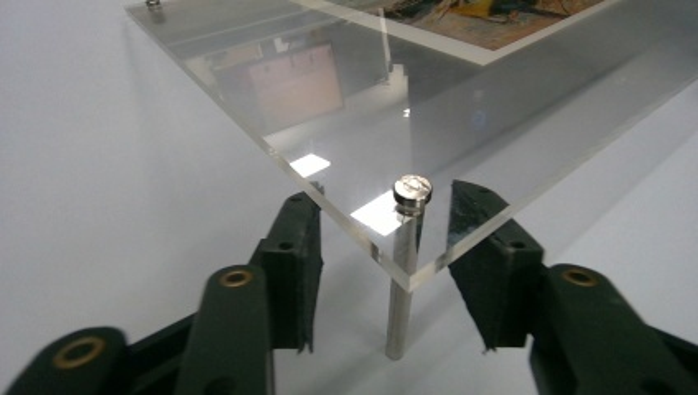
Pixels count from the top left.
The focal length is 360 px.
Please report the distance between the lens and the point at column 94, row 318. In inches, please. 4.6 in
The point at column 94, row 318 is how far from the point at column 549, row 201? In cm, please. 18.4 cm
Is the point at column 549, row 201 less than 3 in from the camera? No
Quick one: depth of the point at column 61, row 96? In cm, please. 17.5 cm
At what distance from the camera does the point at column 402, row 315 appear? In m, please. 0.091 m
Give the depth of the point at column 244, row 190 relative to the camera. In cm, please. 15.1 cm
